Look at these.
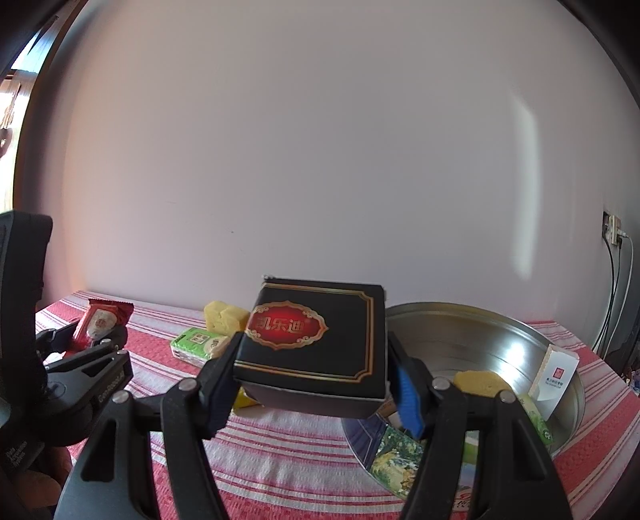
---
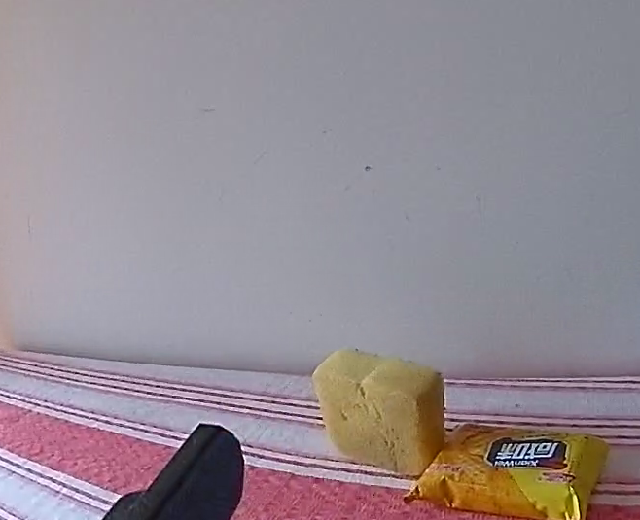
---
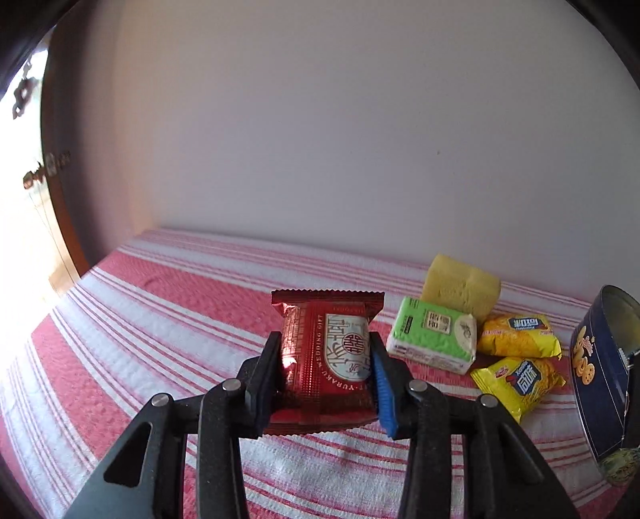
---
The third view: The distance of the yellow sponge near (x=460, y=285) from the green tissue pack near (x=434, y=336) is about 0.05 m.
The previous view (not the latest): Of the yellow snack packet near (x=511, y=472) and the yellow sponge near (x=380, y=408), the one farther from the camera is the yellow sponge.
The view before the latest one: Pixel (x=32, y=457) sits 0.38 m from the camera.
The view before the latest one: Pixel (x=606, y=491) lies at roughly 0.25 m from the camera.
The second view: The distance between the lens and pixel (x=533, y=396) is 0.34 m.
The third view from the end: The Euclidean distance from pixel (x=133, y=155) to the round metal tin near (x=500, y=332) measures 0.68 m.
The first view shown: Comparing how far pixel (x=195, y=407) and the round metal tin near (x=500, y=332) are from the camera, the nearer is pixel (x=195, y=407).
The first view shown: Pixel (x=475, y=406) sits 0.06 m from the camera.
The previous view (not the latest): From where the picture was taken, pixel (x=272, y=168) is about 0.41 m away.
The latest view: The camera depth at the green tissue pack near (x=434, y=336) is 0.17 m.
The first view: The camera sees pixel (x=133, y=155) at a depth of 0.33 m.
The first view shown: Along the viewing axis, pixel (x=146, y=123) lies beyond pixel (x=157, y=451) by 0.18 m.
